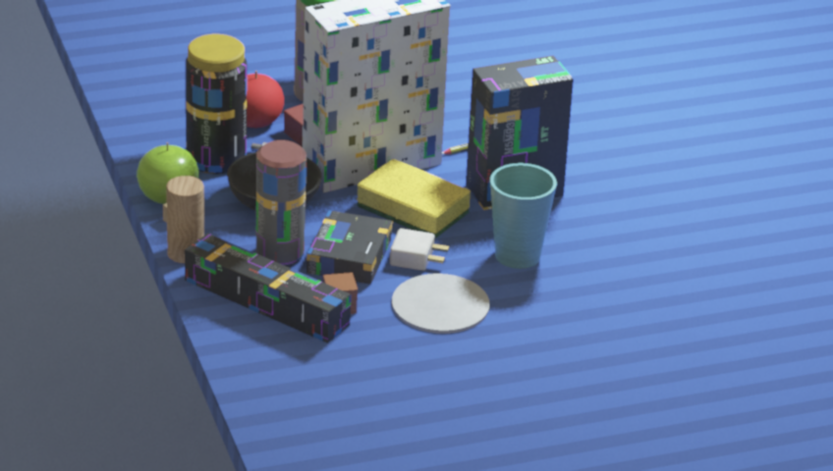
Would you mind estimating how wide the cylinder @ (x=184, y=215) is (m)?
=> 0.04 metres
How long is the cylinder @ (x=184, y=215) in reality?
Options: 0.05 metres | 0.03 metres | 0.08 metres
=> 0.08 metres
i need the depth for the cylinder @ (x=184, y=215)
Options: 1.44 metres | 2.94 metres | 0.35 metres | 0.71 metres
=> 2.94 metres
